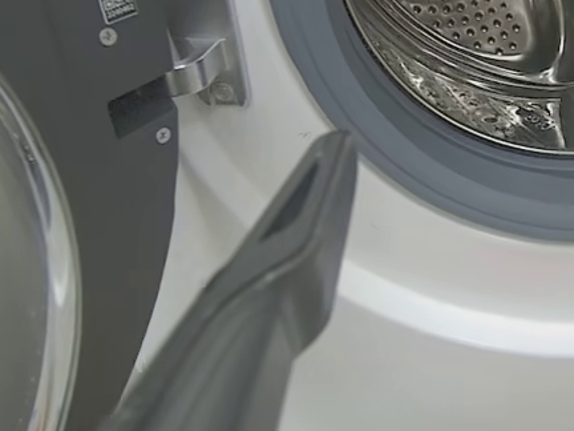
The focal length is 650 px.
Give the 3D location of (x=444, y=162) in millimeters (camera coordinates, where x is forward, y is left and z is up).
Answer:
(392, -92, 30)

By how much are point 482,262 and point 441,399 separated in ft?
0.389

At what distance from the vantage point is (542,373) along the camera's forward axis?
1.456 feet

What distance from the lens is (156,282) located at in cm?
37.1

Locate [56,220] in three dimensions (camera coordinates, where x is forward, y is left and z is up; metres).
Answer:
(0.216, 0.062, 0.000)

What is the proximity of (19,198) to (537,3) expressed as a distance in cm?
60.1

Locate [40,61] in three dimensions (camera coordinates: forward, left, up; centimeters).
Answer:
(28.9, 9.3, 6.1)

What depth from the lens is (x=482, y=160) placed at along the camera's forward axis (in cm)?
41.8

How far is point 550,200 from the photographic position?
38.9 centimetres

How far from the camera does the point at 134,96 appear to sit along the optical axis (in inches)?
13.18

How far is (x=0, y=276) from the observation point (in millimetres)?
268

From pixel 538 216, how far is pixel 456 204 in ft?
0.171

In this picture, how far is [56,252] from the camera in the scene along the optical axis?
0.726 ft

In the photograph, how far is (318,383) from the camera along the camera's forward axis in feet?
1.667

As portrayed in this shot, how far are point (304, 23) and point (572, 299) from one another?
0.250 meters

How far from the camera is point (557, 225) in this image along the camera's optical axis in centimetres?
38.9

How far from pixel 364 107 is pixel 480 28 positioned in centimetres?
40.2
